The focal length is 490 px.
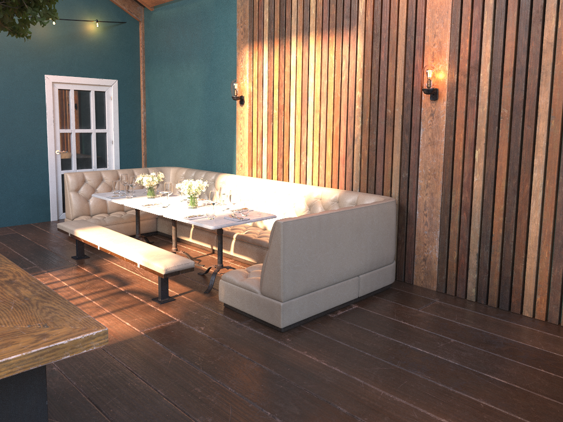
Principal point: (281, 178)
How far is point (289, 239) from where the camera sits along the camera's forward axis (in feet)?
11.8

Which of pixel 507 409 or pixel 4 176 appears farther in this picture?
pixel 4 176

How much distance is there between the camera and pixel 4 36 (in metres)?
6.80

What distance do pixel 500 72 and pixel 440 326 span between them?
6.98ft

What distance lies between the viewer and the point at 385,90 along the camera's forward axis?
4843 millimetres

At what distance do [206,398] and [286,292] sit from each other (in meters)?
1.04

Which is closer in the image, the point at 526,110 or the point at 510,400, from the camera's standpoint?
the point at 510,400

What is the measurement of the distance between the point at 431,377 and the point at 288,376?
893 millimetres

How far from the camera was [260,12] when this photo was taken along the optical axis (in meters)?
6.03

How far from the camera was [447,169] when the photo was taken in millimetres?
4433

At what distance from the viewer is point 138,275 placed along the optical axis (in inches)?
195

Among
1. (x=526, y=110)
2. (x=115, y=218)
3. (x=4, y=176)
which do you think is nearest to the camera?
(x=526, y=110)

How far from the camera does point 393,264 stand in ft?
15.2

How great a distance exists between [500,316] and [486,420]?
1.59m

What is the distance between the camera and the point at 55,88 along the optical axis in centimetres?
737

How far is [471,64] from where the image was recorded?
166 inches

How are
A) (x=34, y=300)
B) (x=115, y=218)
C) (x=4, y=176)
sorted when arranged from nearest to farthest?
(x=34, y=300)
(x=115, y=218)
(x=4, y=176)

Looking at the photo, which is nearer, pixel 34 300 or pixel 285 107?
pixel 34 300

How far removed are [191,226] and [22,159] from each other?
2982 mm

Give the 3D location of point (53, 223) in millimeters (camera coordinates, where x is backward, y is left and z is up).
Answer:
(-7314, 3435, -679)

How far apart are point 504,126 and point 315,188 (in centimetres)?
206

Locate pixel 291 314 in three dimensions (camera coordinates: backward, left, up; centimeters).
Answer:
(-366, -8, -103)

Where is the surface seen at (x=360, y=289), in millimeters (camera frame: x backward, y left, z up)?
(-4269, -692, -980)
